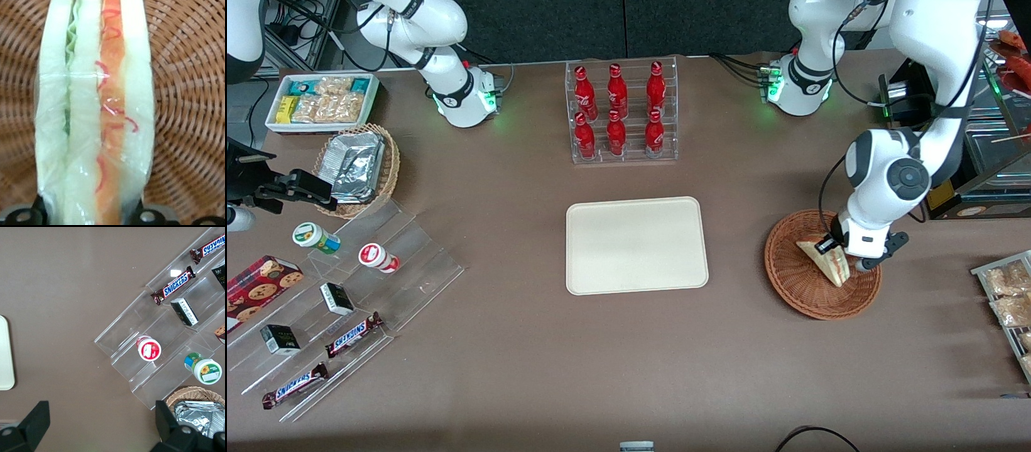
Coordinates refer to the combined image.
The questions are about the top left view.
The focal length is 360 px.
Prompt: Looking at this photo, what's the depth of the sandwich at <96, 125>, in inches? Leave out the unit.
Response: 5.5

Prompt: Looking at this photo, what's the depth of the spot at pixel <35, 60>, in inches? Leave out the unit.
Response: 9.3

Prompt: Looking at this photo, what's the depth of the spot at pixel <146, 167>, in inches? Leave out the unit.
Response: 5.5

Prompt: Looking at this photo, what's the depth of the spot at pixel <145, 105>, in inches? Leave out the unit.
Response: 5.6

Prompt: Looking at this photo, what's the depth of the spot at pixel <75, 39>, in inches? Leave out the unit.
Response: 6.0

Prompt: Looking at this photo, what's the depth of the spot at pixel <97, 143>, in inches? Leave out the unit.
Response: 5.5

